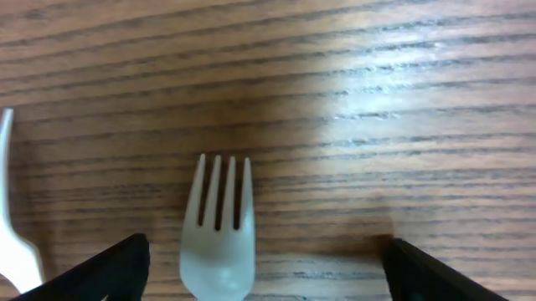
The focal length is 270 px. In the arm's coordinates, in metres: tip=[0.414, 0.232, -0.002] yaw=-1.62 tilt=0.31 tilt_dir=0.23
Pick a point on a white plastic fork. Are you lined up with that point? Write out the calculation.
White plastic fork: pixel (216, 263)
Where the gripper would land: (267, 240)
Error right in the image ≈ -0.017 m
Error up in the image ≈ -0.004 m
Image right, in the arm's axes = (cos(yaw), sin(yaw)) = (cos(-1.62), sin(-1.62)) = (-0.049, -0.999)
Image up, in the arm's axes = (-sin(yaw), cos(yaw)) = (0.999, -0.049)
Move = error right · image right + error up · image up = -0.017 · (-0.049, -0.999) + (-0.004) · (0.999, -0.049) = (-0.003, 0.017) m
New position = tip + move = (0.414, 0.232) + (-0.003, 0.017) = (0.411, 0.249) m
Distance to move = √((-0.003)² + 0.017²) = 0.017 m
Lined up (within 0.02 m)? 0.017 < 0.02, so yes
